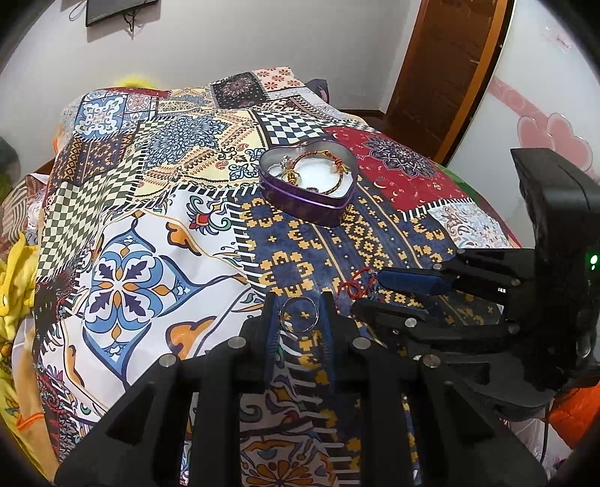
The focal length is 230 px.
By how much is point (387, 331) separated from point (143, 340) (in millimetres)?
144

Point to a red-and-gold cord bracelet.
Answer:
(339, 165)

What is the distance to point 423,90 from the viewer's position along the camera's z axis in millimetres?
1383

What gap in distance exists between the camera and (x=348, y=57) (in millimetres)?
1324

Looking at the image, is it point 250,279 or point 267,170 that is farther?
point 267,170

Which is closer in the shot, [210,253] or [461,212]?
[210,253]

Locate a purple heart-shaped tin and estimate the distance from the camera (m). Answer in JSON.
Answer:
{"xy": [339, 202], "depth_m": 0.189}

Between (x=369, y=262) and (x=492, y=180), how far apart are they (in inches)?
43.38

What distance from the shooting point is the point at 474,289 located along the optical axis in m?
0.123

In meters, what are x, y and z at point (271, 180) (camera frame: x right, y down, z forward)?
(-0.026, -0.056, 0.202)

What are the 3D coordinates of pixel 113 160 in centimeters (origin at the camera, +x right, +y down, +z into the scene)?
(-34.5, -15.0, 29.9)

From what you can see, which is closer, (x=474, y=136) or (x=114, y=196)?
(x=114, y=196)

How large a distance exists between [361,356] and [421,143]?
200.6 centimetres

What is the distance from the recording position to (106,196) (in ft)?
0.597

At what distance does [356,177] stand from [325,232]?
2.43 inches

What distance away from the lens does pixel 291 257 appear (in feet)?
0.604

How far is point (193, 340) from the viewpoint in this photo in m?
0.104

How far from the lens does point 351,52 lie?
1295 millimetres

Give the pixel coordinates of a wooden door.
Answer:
(450, 64)

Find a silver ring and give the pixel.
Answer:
[299, 317]

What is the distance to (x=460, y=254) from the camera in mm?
147
